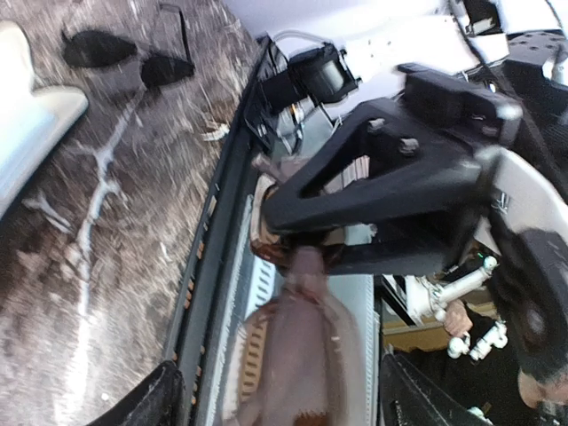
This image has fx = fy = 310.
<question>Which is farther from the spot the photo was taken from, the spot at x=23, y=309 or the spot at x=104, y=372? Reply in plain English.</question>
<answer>Comparing the spot at x=104, y=372 and the spot at x=23, y=309, the more distant object is the spot at x=104, y=372.</answer>
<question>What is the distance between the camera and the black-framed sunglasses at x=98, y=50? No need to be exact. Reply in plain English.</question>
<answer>The black-framed sunglasses at x=98, y=50 is at a depth of 22cm.</answer>
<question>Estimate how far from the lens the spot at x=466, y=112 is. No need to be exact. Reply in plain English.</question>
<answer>Measured from the camera, the spot at x=466, y=112 is 10cm away.</answer>
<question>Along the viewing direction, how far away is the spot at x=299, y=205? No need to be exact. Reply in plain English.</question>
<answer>The distance between the lens and the spot at x=299, y=205 is 11cm.</answer>
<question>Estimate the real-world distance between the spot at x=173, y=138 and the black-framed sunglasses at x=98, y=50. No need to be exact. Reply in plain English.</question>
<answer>Going straight from the spot at x=173, y=138 to the black-framed sunglasses at x=98, y=50 covers 12cm.</answer>
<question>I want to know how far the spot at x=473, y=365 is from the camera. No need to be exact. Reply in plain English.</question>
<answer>The spot at x=473, y=365 appears at a camera distance of 70cm.</answer>
